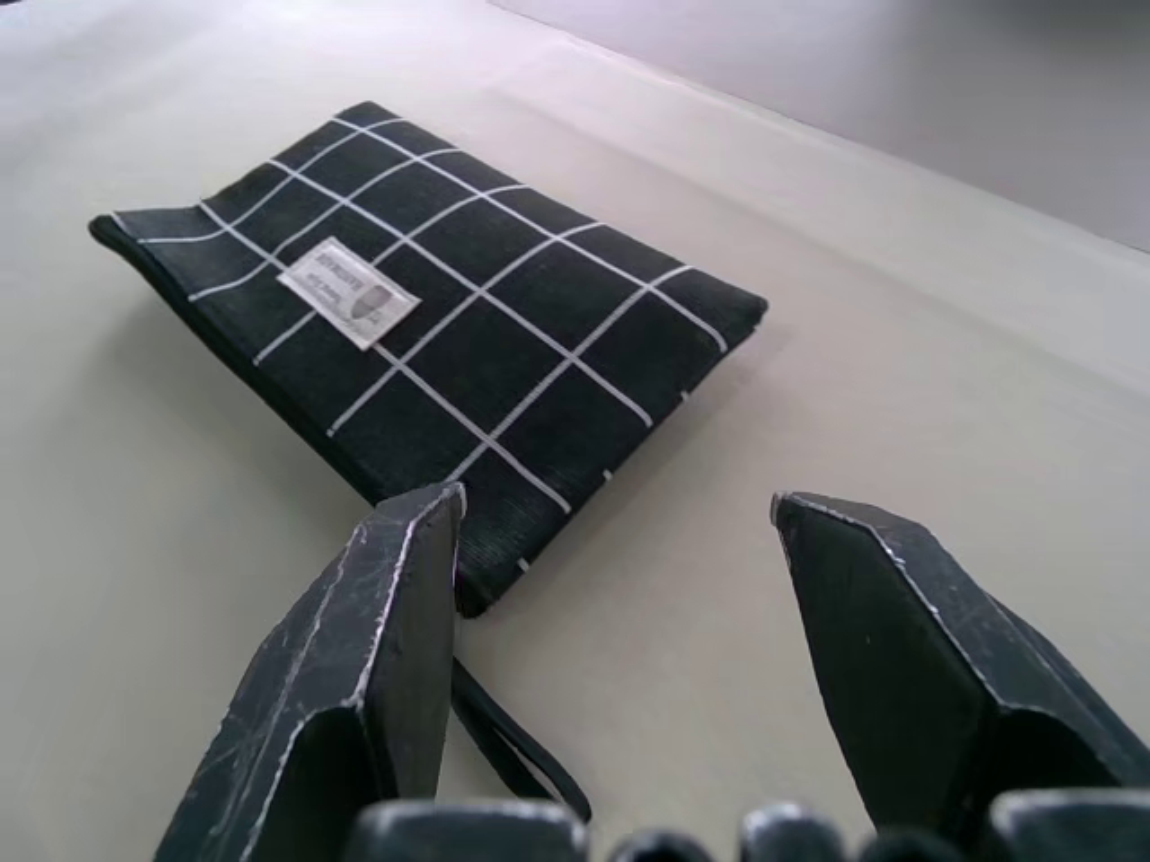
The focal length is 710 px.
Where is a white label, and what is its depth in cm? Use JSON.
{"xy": [333, 279], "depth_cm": 23.8}
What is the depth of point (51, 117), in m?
0.372
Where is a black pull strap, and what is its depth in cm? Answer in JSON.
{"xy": [505, 744], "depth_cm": 17.1}
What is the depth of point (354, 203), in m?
0.259
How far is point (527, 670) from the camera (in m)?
0.182
